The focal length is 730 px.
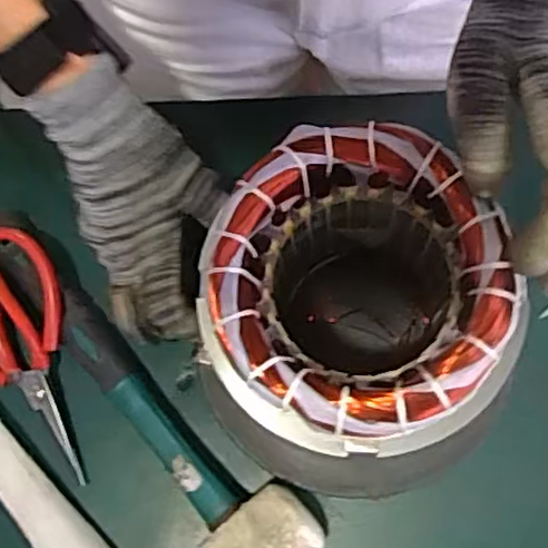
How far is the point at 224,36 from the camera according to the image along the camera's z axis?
0.501 metres

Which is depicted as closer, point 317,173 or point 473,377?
point 473,377

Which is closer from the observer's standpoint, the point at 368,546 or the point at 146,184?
the point at 146,184

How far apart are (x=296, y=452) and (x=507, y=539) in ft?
0.468

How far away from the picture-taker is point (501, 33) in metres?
0.272

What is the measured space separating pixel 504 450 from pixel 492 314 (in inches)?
7.84

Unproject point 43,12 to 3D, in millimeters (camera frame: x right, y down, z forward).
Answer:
(-115, -132, 368)

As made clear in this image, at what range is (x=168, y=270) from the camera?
40.4cm

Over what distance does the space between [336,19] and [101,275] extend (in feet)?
0.775

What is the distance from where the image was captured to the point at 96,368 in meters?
0.448

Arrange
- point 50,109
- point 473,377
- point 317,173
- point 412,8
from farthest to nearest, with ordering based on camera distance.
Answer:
1. point 412,8
2. point 50,109
3. point 317,173
4. point 473,377

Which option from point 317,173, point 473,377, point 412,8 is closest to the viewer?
point 473,377

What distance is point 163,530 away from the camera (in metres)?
0.446

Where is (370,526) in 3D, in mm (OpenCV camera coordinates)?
(60, 154, 449)

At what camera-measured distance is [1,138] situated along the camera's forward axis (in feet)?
1.651

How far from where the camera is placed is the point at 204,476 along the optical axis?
0.424 metres

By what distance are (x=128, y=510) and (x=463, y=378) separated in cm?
24.8

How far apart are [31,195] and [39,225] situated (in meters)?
0.021

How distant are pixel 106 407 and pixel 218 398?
78 millimetres

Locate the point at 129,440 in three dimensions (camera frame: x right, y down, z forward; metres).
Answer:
(-0.089, 0.103, 0.465)

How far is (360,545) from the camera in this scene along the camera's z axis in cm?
44.5

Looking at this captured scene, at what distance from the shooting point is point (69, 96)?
0.377 m

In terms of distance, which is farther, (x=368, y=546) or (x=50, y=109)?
(x=368, y=546)
